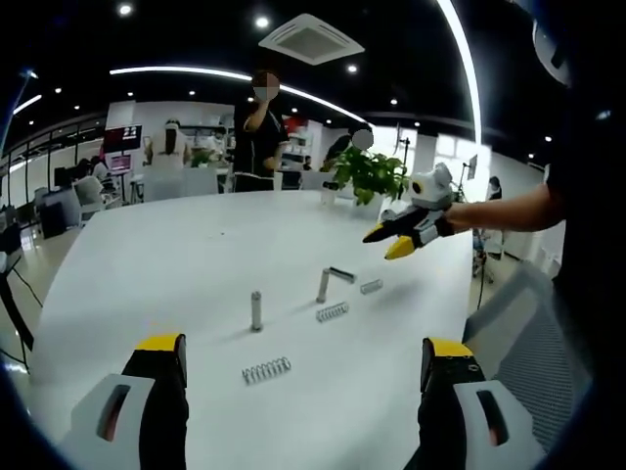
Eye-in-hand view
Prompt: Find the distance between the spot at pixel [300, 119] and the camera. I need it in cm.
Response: 516.4

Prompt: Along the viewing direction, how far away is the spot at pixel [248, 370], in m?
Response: 0.183

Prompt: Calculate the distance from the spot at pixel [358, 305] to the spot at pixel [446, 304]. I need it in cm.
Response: 19.7

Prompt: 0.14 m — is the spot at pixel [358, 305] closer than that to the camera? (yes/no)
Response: no

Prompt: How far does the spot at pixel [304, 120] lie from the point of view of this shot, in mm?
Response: 5221

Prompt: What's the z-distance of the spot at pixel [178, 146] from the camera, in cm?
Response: 179.6

